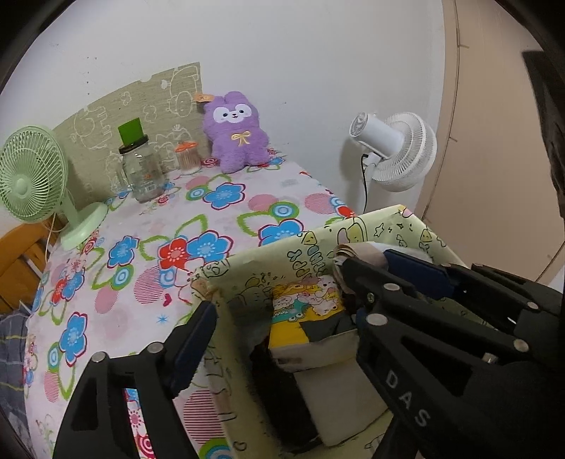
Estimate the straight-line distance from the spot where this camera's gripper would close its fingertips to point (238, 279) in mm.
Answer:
43

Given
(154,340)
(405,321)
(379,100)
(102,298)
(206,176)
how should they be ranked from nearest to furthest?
1. (405,321)
2. (154,340)
3. (102,298)
4. (206,176)
5. (379,100)

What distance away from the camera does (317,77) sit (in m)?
0.507

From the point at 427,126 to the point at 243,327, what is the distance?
710 mm

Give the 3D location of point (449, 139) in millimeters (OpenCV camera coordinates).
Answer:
(804, -522, 736)

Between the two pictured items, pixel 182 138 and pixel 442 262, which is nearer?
pixel 442 262

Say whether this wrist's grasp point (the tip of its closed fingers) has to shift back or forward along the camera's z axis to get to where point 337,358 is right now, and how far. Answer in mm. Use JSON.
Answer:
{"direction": "back", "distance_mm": 18}

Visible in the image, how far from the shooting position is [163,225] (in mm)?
346

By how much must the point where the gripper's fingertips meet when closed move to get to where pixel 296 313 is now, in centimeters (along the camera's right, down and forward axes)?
(0.8, 0.8, 0.4)

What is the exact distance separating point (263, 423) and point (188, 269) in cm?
21.7

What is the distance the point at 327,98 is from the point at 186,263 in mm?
637

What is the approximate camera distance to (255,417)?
0.106 metres

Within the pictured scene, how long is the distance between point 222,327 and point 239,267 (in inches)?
1.72

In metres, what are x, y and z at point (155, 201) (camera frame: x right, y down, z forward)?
(-0.283, -0.099, 0.408)

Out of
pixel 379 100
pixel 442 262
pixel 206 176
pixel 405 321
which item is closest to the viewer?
pixel 405 321

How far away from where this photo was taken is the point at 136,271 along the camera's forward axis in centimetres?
27.3

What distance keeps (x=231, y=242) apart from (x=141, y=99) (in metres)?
0.461

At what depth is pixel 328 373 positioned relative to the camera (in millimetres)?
117

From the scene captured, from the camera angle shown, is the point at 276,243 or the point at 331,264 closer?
the point at 276,243

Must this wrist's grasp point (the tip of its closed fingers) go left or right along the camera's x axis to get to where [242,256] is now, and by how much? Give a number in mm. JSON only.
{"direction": "left", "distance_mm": 29}

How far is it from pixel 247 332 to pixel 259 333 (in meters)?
0.011

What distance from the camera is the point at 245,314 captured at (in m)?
0.182

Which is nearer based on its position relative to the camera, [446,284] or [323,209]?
[446,284]

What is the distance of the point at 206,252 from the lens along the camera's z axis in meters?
0.292

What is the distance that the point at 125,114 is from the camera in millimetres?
360

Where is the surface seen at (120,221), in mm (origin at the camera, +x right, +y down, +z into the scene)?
(-358, -55, 372)

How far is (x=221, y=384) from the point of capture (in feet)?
0.307
